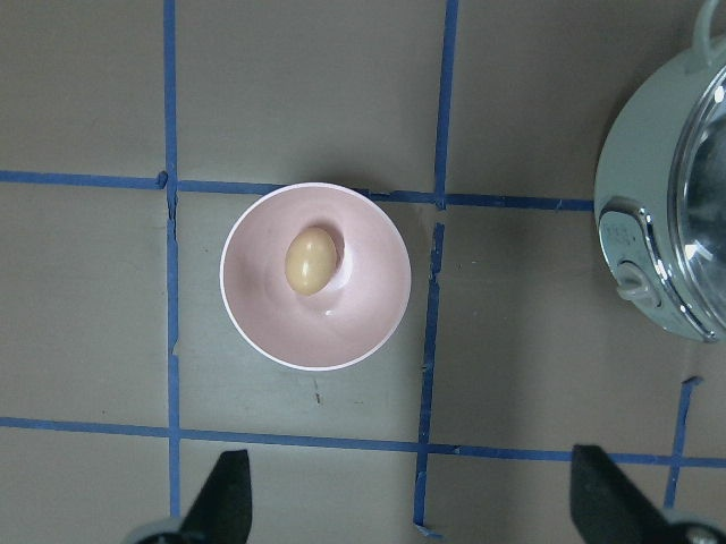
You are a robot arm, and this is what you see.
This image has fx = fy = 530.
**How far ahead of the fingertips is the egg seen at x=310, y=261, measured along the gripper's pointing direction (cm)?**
27.7 centimetres

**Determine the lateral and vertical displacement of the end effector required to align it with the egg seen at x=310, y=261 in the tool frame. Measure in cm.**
left: 6.0 centimetres, up: 3.7 centimetres

